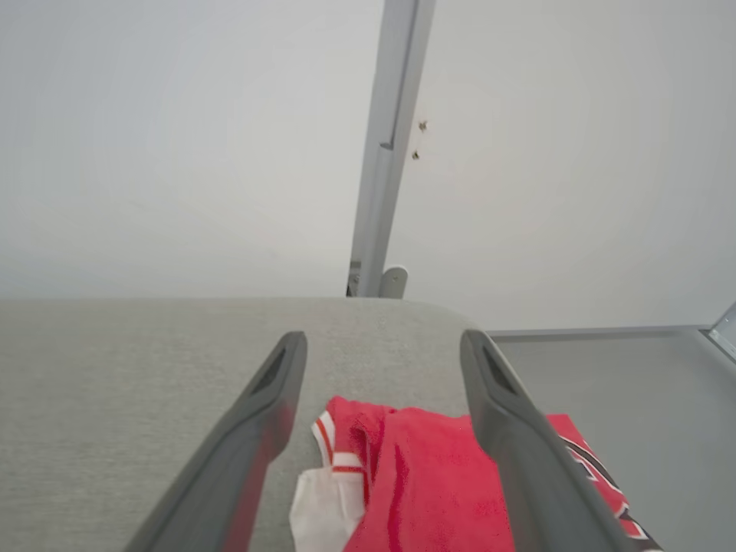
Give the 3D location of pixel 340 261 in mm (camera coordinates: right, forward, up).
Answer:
(-39, 534, 21)

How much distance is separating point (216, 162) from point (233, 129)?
4.1cm

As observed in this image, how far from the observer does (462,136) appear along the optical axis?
545mm

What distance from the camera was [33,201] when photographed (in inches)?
15.27

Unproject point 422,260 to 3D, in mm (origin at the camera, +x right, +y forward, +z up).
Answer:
(95, 667, 28)

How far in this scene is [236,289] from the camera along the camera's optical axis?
1.689 ft

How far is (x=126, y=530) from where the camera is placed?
20.5 cm

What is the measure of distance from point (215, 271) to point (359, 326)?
22.5 centimetres

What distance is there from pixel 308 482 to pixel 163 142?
352 millimetres

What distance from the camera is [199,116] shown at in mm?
383

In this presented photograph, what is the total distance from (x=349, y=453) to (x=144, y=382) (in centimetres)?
16.3

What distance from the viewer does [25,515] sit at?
0.200 meters

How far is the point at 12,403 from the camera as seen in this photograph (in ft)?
0.827

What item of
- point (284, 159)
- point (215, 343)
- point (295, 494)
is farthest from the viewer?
point (284, 159)

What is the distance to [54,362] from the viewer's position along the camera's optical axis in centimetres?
28.7

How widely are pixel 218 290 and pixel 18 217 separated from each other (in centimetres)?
22.0

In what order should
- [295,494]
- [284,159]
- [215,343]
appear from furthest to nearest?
[284,159] → [215,343] → [295,494]

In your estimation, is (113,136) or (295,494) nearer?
(295,494)

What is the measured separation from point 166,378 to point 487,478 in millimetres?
237

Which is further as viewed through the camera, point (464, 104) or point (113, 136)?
point (464, 104)

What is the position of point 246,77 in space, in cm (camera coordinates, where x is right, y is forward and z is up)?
(-12.0, 37.3, 19.7)

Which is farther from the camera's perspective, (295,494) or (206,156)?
(206,156)

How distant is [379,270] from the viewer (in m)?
0.634
